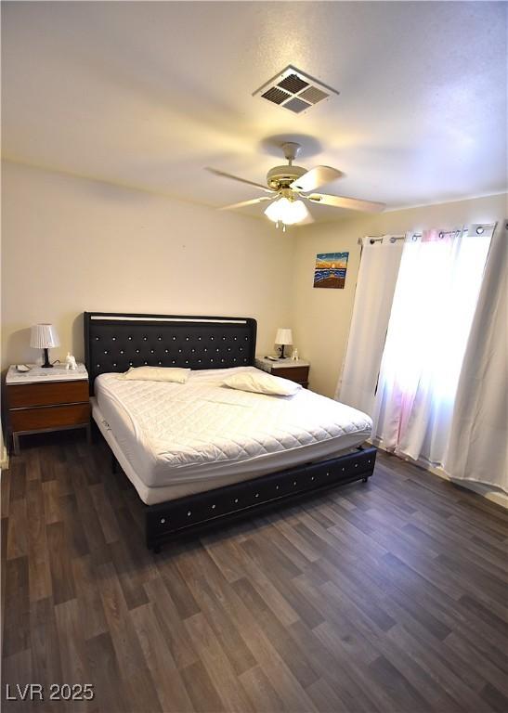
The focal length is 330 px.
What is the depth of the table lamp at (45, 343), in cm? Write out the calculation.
Edges: (44, 323), (44, 368)
True span ≈ 39.4 cm
Apparent span = 368 - 323 = 45 px
Distance = focal length * true span / apparent span = 330 * 39.4 / 45 = 288.9 cm
